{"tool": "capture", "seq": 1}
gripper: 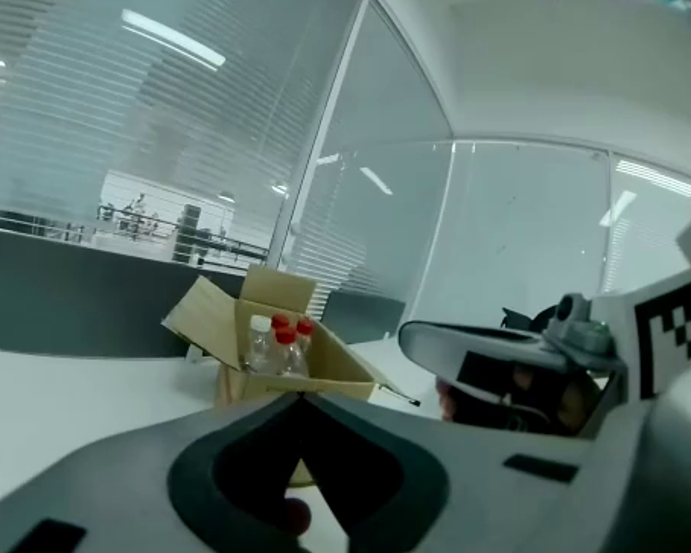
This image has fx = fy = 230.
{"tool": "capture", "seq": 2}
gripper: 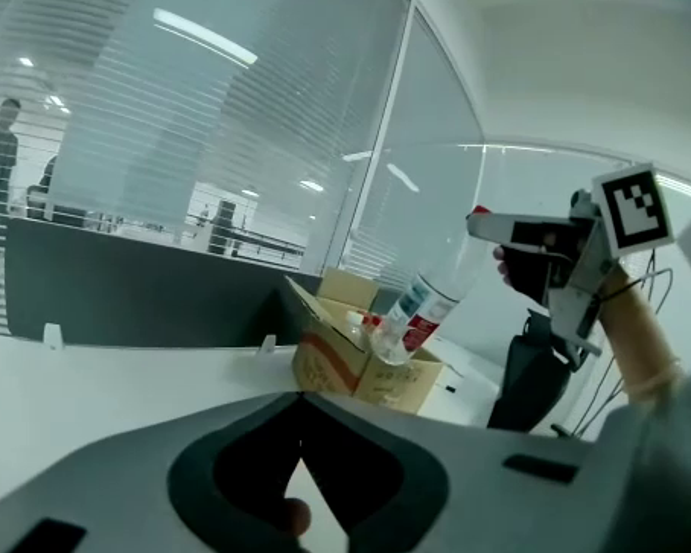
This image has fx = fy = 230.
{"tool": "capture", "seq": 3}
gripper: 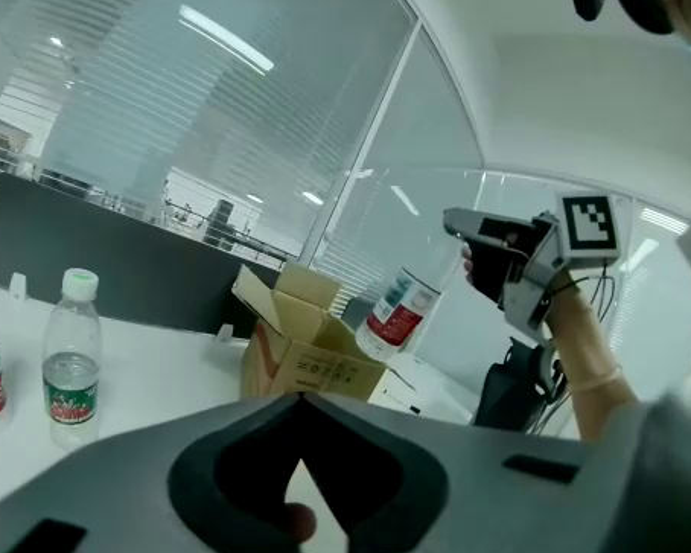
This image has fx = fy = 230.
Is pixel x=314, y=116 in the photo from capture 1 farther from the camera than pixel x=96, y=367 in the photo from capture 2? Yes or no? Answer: yes
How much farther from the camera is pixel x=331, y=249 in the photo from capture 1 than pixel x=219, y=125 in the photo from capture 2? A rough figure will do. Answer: 43 cm
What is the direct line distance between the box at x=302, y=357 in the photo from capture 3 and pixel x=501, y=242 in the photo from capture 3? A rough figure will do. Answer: 28 cm
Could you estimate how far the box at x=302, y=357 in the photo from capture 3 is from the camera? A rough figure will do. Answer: 31 cm
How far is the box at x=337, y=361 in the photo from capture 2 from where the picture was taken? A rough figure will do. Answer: 40 cm
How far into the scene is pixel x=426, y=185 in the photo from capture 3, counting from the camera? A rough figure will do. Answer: 118 cm
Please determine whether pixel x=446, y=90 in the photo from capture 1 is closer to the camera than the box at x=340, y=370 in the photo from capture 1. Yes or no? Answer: no
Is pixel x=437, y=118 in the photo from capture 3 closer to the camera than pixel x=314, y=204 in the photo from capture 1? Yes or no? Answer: no
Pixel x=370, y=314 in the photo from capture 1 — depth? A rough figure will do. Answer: 118 cm
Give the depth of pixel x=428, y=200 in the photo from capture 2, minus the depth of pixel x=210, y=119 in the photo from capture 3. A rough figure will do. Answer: 73 cm
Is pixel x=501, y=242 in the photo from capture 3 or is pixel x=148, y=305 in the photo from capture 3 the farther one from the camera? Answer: pixel x=148, y=305 in the photo from capture 3
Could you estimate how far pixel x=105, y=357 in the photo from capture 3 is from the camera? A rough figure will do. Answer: 27 cm
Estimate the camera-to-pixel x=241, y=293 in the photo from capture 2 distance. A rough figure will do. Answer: 53 cm
